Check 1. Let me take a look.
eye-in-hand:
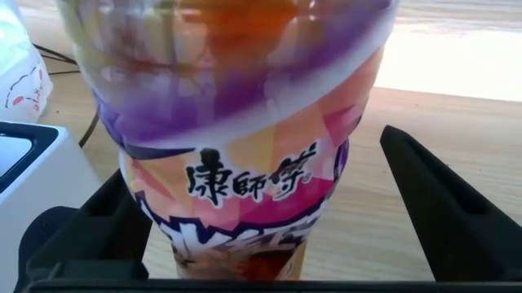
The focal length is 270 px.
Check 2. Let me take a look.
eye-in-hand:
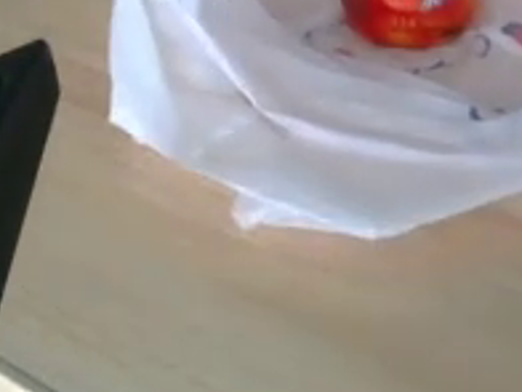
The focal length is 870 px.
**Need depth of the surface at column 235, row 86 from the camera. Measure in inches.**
12.2 inches

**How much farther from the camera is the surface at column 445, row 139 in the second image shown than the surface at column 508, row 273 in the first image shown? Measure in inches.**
9.8 inches

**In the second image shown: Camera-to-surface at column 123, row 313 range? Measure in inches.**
10.7 inches

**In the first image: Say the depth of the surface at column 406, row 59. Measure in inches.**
14.7 inches

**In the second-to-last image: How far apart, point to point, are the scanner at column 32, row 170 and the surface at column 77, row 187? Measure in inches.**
1.5 inches

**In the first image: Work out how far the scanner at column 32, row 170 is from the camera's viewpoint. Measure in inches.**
6.1 inches

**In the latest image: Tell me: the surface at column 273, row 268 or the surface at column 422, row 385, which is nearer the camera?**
The surface at column 422, row 385

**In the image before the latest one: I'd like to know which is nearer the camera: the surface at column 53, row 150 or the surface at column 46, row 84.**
The surface at column 53, row 150

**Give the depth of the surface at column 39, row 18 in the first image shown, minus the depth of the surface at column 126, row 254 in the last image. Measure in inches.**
7.1 inches

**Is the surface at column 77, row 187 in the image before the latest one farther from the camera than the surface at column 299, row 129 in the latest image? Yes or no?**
No

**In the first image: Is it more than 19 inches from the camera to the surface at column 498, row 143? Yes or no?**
No

